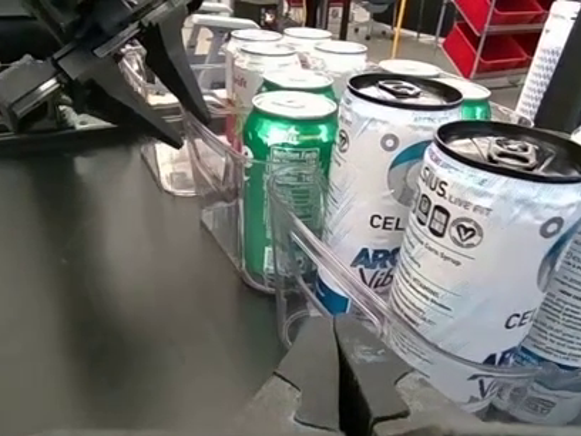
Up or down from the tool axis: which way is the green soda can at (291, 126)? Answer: Up
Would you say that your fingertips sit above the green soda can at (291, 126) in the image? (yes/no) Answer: No
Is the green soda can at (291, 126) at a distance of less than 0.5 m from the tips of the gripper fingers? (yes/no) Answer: Yes
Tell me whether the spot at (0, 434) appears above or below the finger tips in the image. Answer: Below
